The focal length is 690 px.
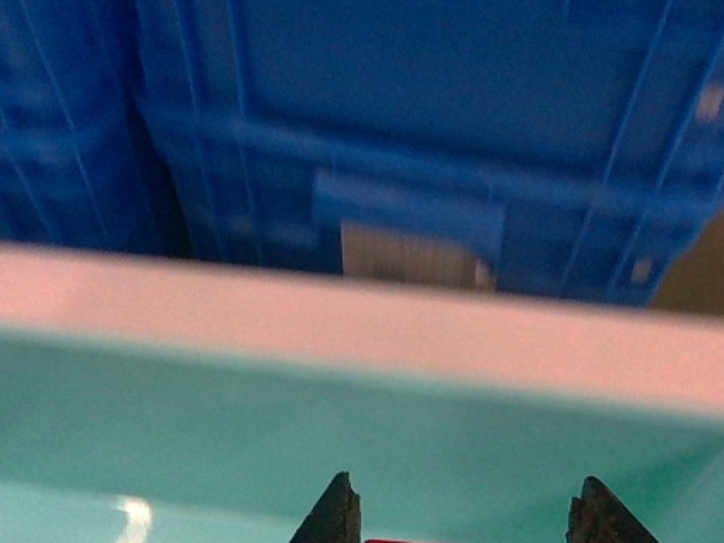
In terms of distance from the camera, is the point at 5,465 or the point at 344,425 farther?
the point at 5,465

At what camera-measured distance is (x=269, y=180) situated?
15.43 inches

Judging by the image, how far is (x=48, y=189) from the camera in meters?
0.377

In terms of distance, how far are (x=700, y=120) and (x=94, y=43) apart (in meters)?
0.293

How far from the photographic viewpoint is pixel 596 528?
8.1cm

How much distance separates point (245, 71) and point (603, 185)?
7.35 inches

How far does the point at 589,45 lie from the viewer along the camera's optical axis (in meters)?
0.300

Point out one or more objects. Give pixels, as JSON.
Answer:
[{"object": "blue box", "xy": [271, 446]}]

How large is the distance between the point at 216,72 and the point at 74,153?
0.082 meters

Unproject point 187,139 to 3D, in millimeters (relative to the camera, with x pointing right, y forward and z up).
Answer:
(-94, 384, 70)

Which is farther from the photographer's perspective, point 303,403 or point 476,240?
point 476,240

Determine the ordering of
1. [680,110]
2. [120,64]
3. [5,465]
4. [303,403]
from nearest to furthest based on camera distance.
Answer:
[303,403] < [5,465] < [680,110] < [120,64]

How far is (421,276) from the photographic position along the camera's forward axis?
41.2 centimetres

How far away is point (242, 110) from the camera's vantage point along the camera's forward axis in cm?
36.1

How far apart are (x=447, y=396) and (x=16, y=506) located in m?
0.187

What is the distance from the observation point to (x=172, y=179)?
0.447 meters

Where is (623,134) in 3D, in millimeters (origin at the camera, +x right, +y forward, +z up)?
(125, 327, 65)

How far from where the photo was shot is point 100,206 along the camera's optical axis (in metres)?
0.390
